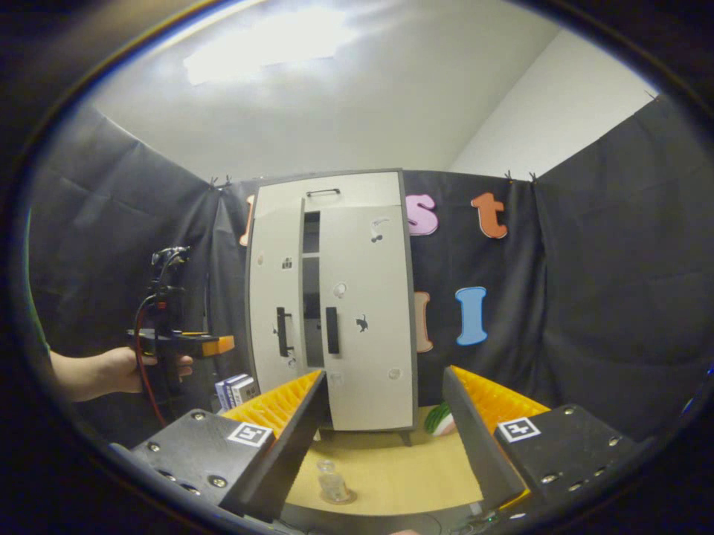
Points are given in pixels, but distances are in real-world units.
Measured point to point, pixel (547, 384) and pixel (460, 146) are 2.933 m apart.
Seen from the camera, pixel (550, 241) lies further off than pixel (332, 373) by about 0.327 m.
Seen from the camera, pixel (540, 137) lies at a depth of 1.058 m.
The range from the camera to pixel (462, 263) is 1.060 m.
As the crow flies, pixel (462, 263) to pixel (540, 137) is 1.280 m.
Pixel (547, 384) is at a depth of 0.810 m.
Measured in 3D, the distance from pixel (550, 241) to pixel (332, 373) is 1.282 m.
